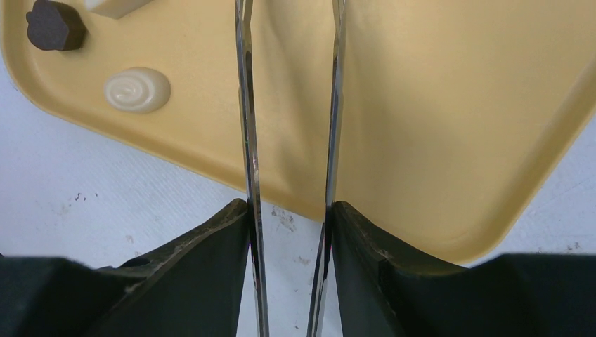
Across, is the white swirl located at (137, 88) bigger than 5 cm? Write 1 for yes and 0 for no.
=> 0
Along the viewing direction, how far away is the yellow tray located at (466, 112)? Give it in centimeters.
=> 16 cm
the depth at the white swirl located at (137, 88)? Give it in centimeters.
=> 17 cm
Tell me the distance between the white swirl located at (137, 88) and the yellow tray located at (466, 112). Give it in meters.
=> 0.18 m
